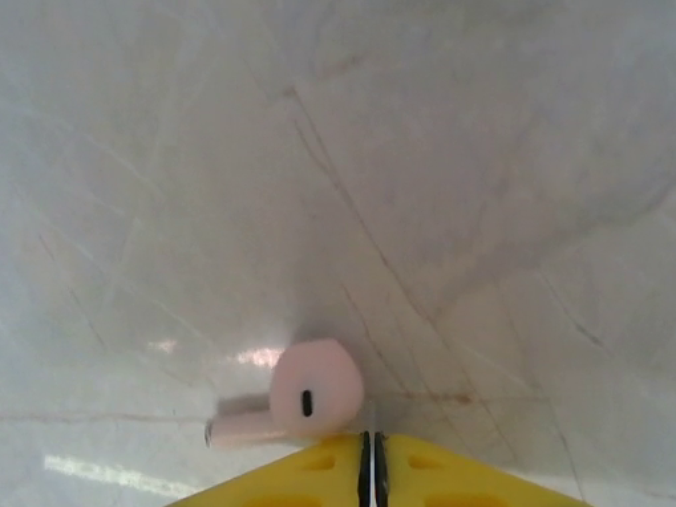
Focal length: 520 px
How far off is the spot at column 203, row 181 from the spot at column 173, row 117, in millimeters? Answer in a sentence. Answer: The distance of the spot at column 173, row 117 from the spot at column 203, row 181 is about 11mm.
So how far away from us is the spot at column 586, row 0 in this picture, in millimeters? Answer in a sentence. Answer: The camera sees the spot at column 586, row 0 at a depth of 67mm.
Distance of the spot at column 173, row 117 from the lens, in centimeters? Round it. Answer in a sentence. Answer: The spot at column 173, row 117 sits 8cm from the camera.
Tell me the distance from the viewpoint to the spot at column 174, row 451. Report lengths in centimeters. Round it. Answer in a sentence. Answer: In this image, the depth of the spot at column 174, row 451 is roughly 10cm.
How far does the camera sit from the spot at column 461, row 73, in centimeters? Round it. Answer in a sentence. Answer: The spot at column 461, row 73 has a depth from the camera of 7cm.
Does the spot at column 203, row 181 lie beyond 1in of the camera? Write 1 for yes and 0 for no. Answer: 1
